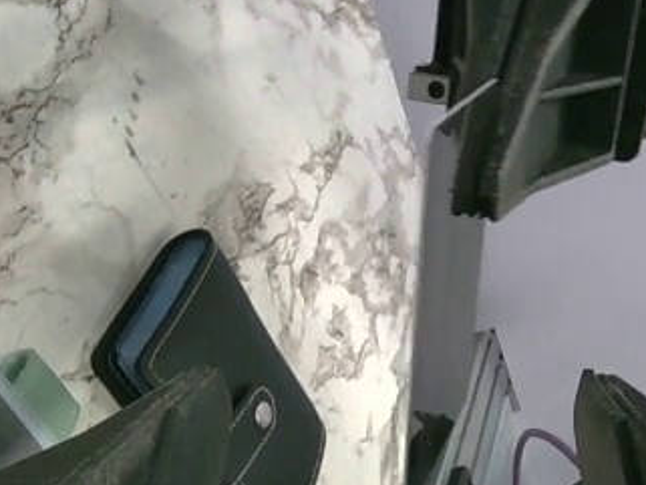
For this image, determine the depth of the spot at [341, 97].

52.9 cm

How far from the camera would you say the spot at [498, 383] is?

72.9 cm

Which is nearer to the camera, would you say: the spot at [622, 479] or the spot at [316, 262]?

the spot at [622, 479]

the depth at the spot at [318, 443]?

33.3 cm

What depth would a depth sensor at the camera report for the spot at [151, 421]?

11.5 cm

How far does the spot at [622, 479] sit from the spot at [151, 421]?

6.8 cm

